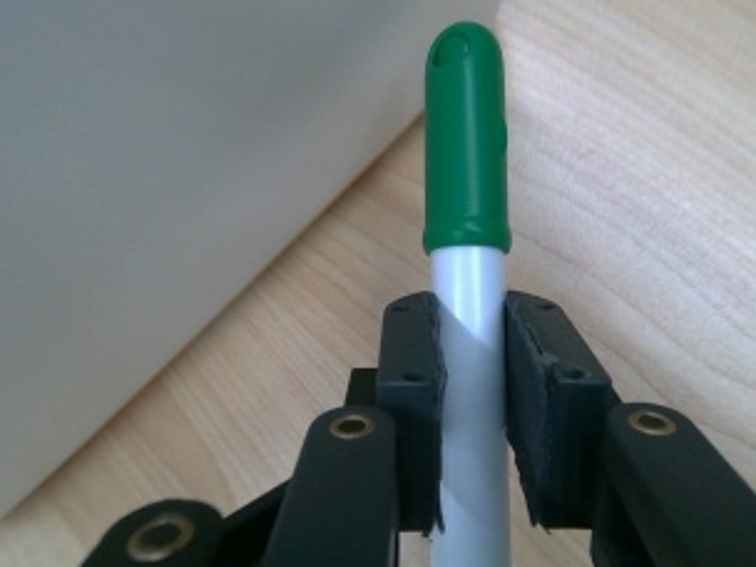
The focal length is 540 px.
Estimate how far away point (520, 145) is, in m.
0.160
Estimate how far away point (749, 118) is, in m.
0.152
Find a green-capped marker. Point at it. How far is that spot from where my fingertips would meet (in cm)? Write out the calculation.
Where the fingertips would meet: pixel (465, 330), depth: about 11.2 cm
Green-capped marker: pixel (468, 138), depth: about 10.0 cm
Forward = object depth - fingertip depth = 10.0 - 11.2 = -1.2 cm
Right of the fingertips: about 0.0 cm
Down from the fingertips: about -3.6 cm
Distance = sqrt(forward^2 + right^2 + down^2) = sqrt((-1.2)^2 + 0.0^2 + (-3.6)^2) = 3.8 cm
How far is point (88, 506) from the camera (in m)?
0.154
